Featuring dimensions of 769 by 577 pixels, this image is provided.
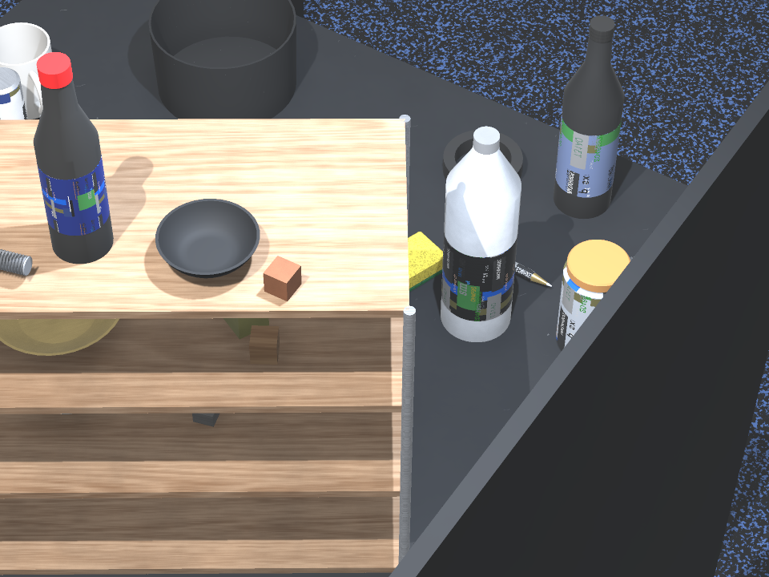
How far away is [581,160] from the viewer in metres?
2.440

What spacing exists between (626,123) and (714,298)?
70.58 inches

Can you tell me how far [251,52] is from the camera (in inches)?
107.32

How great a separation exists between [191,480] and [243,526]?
6.24 inches

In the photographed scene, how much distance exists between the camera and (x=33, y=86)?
2.598 metres

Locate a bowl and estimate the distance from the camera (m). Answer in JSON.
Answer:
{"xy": [207, 237], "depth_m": 1.873}

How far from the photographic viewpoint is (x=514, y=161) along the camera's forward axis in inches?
100.53

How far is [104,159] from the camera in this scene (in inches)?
76.77

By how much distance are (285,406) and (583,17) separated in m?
2.476

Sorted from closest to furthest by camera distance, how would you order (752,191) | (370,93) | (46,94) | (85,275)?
(46,94)
(85,275)
(752,191)
(370,93)

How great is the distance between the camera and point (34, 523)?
218.0 cm

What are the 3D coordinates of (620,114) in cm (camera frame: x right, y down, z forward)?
(29.6, -21.7, 240.5)

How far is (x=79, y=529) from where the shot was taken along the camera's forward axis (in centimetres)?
217.5

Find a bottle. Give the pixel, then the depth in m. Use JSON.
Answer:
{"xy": [589, 129], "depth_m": 2.397}

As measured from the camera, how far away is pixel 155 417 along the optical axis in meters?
2.098

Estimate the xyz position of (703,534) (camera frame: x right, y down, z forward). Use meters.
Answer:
(0.478, 0.369, 2.875)

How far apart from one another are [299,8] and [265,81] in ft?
4.889

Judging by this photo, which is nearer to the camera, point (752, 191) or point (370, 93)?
point (752, 191)

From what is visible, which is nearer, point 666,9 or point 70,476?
point 70,476
